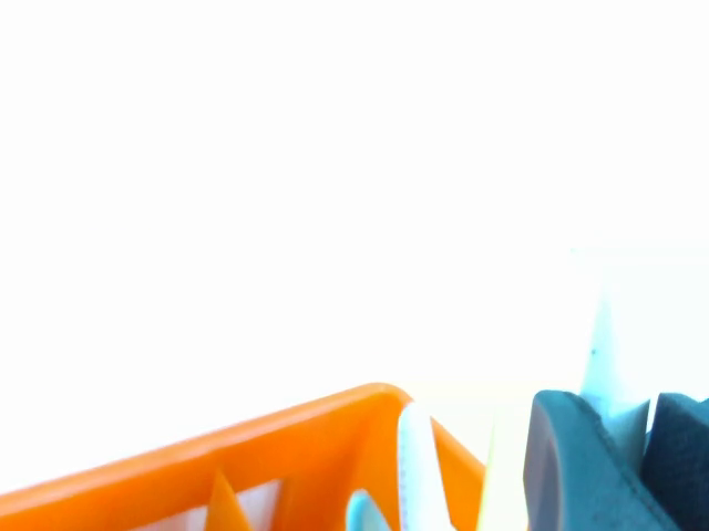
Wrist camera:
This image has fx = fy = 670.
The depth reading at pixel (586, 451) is 8.9 centimeters.
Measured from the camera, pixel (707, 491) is 9.2 centimeters away.
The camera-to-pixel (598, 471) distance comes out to 8.4 centimeters.
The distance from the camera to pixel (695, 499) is 9.5 centimeters.
